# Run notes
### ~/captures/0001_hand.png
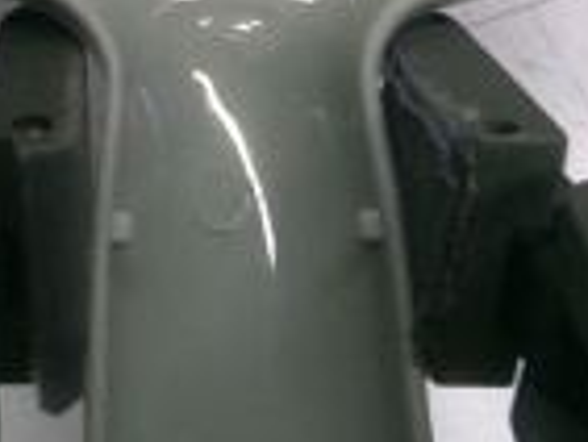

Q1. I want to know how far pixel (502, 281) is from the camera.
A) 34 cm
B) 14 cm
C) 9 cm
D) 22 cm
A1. C

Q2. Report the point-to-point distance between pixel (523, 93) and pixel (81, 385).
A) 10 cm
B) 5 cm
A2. B

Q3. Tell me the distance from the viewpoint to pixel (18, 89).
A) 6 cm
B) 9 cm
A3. B

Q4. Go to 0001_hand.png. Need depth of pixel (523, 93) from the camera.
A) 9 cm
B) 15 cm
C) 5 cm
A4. A

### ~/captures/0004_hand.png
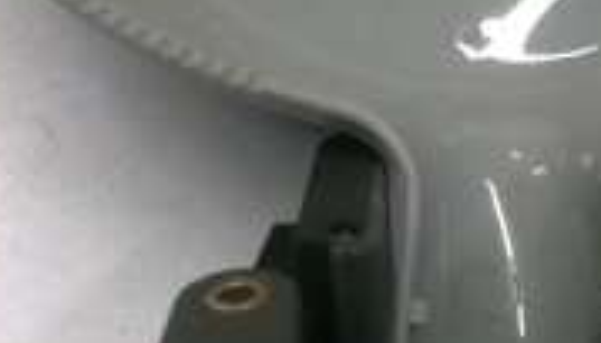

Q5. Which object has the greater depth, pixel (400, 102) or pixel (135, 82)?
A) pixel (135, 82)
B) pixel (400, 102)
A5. A

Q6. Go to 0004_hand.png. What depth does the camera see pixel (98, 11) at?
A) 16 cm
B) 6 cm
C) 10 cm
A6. C

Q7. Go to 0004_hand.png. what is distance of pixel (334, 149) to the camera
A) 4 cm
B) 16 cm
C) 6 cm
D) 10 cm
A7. D

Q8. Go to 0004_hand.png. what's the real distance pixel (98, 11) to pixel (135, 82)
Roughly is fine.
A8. 4 cm

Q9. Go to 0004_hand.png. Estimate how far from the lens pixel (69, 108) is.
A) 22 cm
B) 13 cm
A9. B

